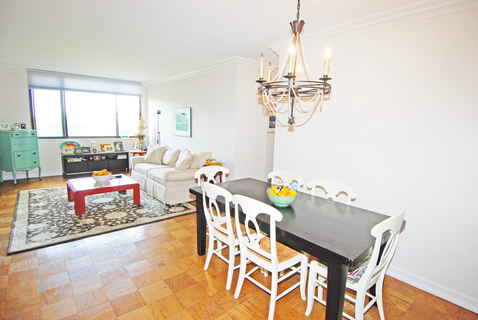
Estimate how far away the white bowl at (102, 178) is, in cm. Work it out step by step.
Edges: (92, 177), (111, 175)
Physical size ~ 33.8 cm
Size in pixels = sqrt((111 - 92)**2 + (177 - 175)**2) = 19 px
Focal length ~ 240 px
Depth = focal length * physical size / size in pixels = 240 * 33.8 / 19 = 426.9 cm
